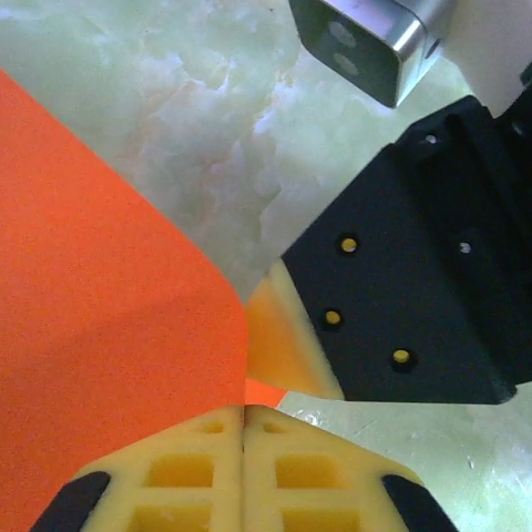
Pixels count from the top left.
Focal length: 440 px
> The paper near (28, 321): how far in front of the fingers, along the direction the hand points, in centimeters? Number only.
4.1
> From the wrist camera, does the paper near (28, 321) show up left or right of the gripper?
left
